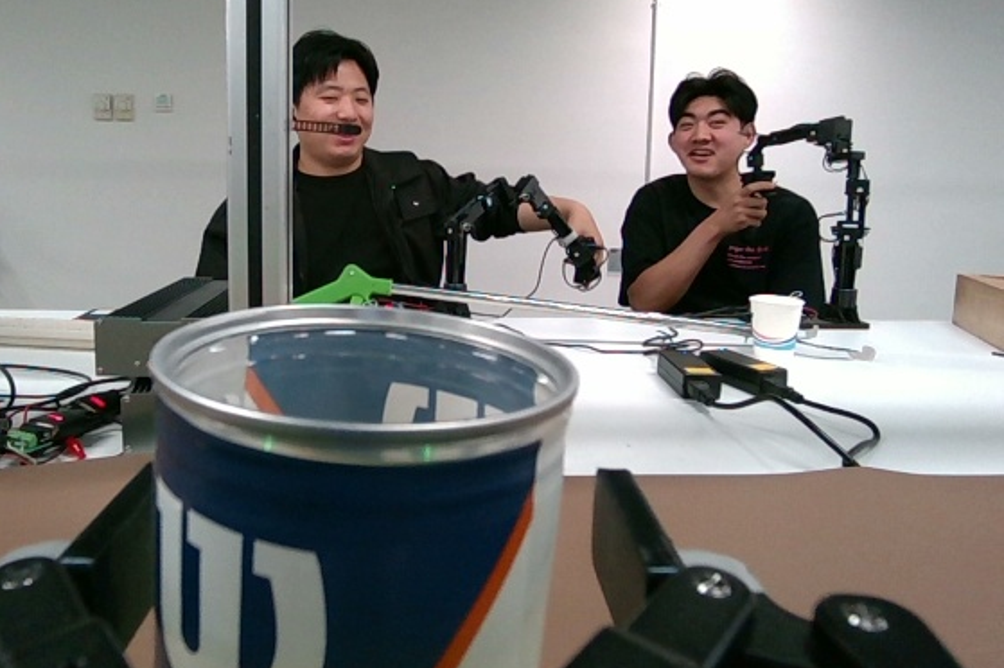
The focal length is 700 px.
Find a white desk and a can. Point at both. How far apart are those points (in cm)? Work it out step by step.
White desk: at (861, 406), depth ≈ 76.9 cm
Can: at (356, 534), depth ≈ 10.2 cm
Gap in the image plane ≈ 50.4 cm
Depth gap = 76.9 - 10.2 = 66.7 cm
Distance = √(gap in the image plane² + depth gap²) = √(50.4² + 66.7²) = 83.6 cm
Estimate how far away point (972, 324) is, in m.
1.162
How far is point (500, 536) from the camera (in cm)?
11.3
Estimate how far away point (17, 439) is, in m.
0.585
